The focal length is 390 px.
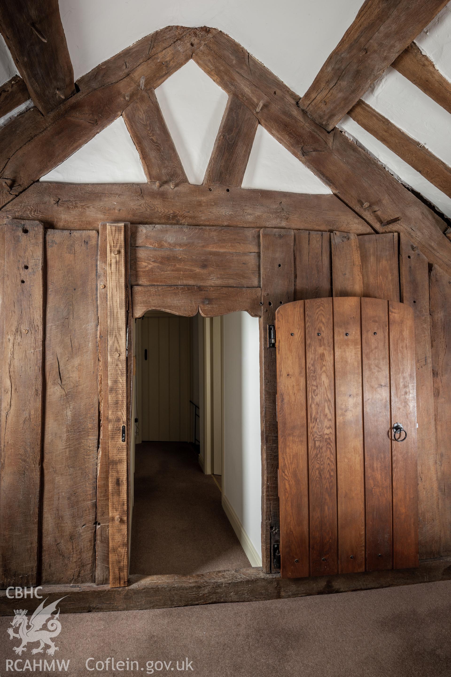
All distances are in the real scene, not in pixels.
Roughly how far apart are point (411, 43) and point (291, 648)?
10.2 feet

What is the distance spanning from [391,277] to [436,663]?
82.4 inches

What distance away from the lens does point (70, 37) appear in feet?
6.60

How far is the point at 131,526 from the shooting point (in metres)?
3.27

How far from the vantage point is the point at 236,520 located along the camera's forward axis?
3.27m

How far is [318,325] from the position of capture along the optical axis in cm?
232

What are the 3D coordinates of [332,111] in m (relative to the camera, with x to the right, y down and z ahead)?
(0.66, -1.40, 2.38)

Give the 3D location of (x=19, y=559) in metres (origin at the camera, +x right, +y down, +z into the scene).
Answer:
(-1.14, 1.22, 2.14)

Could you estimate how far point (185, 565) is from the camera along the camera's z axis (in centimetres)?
279

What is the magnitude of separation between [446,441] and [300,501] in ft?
3.70

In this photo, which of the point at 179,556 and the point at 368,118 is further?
the point at 179,556

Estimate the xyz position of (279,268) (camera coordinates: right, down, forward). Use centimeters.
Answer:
(34, -45, 245)

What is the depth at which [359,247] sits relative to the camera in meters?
2.59

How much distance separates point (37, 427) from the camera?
86.0 inches

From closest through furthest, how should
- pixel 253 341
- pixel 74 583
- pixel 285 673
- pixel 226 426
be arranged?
1. pixel 285 673
2. pixel 74 583
3. pixel 253 341
4. pixel 226 426

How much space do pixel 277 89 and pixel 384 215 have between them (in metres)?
1.06

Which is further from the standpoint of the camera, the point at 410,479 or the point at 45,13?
the point at 410,479

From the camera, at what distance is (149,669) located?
1.78 metres

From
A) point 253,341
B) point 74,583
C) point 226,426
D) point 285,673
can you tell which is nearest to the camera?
point 285,673

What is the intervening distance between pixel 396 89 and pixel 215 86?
105cm

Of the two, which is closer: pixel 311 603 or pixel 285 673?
pixel 285 673

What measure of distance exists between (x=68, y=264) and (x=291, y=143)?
5.20ft

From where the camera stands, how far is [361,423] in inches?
92.3
